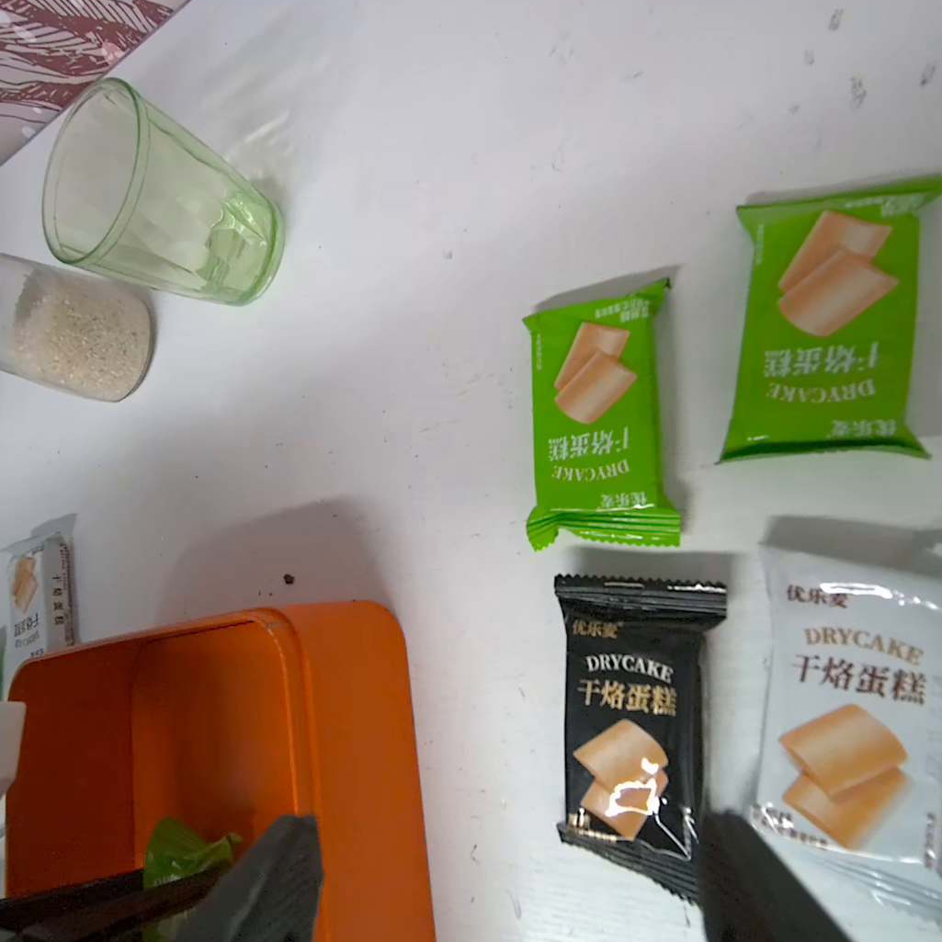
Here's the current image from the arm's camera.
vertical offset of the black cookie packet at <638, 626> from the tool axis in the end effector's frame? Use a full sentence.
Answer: For the arm to point straight at the black cookie packet at <638, 626>, its up/down shift in the end effector's frame is 0.032 m down.
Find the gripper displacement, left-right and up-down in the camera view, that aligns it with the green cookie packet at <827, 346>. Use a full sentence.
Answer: Aiming the tool tip at the green cookie packet at <827, 346> without moving forward requires 0.091 m right and 0.044 m up.
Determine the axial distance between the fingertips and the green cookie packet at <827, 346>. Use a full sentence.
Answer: The forward offset of the green cookie packet at <827, 346> from the gripper's fingertips along the approach axis is 0.111 m.
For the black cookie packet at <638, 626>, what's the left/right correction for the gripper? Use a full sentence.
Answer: The lateral shift required before the jaws line up with the black cookie packet at <638, 626> is 0.042 m right.
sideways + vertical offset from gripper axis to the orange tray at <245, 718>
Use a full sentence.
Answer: To center the orange tray at <245, 718> on the tool axis, the gripper moves 0.119 m left and 0.127 m down.
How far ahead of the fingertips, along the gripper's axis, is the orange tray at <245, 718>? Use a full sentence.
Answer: The along-axis distance from the fingertips to the orange tray at <245, 718> works out to 0.149 m.
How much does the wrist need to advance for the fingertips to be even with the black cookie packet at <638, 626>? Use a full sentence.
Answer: The fingertips would come level with the black cookie packet at <638, 626> after a forward move of 0.091 m.
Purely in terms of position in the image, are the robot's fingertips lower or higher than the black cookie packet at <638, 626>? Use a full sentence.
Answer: The robot's fingertips are lower in the image.
